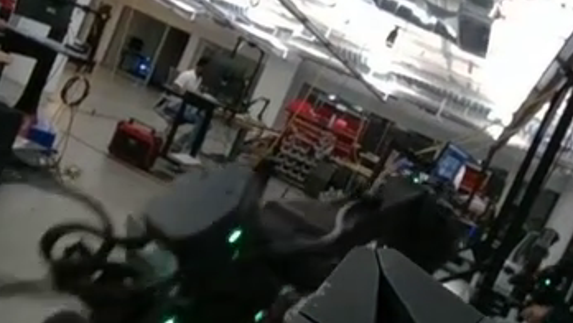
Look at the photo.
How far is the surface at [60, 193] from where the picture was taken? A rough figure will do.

roughly 165 in

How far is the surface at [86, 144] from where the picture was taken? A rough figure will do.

roughly 226 in

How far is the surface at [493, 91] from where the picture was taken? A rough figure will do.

roughly 206 in

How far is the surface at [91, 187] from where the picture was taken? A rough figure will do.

roughly 183 in

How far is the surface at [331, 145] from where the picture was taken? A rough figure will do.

roughly 224 in

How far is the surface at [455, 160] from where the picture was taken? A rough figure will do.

roughly 189 in

